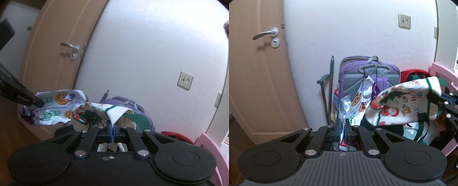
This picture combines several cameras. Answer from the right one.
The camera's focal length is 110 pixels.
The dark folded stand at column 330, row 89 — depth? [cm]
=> 66.2 centimetres
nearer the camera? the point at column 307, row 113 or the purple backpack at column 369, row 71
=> the purple backpack at column 369, row 71
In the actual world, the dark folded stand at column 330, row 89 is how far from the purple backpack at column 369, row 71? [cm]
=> 29.6 centimetres
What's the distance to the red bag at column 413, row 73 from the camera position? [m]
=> 0.535 metres
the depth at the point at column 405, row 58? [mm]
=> 554 millimetres
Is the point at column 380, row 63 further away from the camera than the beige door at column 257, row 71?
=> no
